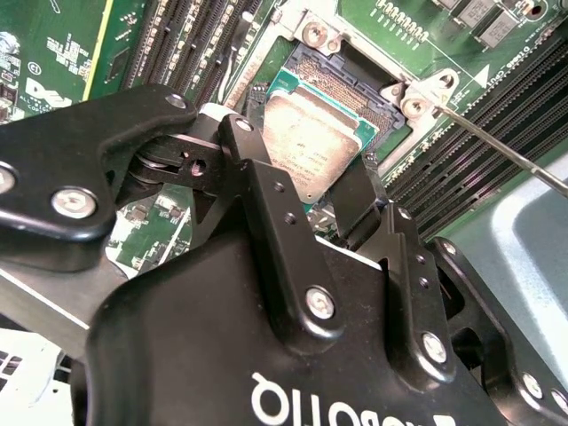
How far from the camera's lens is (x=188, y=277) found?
0.067m

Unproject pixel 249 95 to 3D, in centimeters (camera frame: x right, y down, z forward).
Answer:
(-1.2, -4.4, 13.2)

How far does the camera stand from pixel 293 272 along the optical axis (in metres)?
0.070

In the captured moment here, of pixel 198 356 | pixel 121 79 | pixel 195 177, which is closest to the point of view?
pixel 198 356

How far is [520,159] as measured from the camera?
9.3 cm

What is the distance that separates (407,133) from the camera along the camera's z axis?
0.475 ft

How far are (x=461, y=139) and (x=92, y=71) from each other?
0.445 ft

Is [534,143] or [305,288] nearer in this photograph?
[305,288]

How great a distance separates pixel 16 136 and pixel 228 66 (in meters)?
0.083

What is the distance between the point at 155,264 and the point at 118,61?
5.09 inches

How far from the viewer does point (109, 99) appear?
0.090 m

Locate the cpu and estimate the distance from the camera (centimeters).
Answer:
(311, 146), 14.8 centimeters

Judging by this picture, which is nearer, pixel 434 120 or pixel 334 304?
pixel 334 304

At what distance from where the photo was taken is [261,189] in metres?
0.087

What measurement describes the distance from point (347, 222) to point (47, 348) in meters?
0.209

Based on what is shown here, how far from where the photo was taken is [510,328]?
103 mm

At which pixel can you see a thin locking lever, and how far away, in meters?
(500, 148), 0.097 meters

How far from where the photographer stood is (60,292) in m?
0.061

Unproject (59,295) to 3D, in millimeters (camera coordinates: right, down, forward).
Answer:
(-38, 15, 60)
